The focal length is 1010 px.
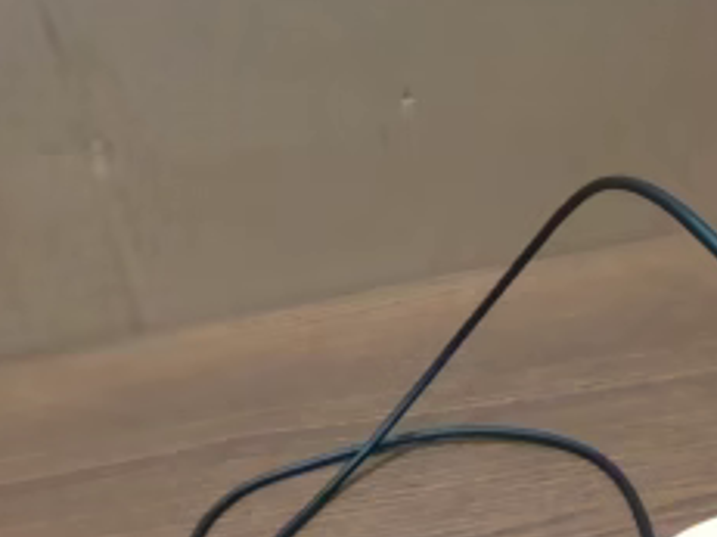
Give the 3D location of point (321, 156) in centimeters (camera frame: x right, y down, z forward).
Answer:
(-2.2, -6.7, 60.9)

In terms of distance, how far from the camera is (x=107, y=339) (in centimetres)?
65.4

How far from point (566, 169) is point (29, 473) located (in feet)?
1.148

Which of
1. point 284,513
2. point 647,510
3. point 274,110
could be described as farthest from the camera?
point 274,110

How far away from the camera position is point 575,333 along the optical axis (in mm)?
530

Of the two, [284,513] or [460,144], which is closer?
[284,513]

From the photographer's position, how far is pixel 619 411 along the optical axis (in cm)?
45.4

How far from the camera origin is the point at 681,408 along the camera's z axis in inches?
17.58

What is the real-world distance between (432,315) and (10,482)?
0.247 metres

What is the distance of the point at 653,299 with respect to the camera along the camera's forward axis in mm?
545

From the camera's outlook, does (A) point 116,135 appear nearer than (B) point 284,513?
No

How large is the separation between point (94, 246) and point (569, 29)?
31.6 cm

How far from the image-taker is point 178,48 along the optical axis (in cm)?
58.9

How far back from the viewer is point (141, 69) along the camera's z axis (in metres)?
0.594

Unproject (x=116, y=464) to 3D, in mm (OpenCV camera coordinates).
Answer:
(-122, 99, 504)

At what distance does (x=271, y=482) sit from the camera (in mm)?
459

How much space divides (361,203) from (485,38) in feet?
0.400

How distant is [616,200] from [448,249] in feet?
0.348

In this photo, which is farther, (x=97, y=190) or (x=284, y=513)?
(x=97, y=190)

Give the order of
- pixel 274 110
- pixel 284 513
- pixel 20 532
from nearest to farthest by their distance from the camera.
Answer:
pixel 284 513 → pixel 20 532 → pixel 274 110

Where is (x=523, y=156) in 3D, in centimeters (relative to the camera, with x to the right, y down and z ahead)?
(9.8, -6.6, 60.5)

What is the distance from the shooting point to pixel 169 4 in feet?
1.903

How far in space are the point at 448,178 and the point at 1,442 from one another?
29.8cm
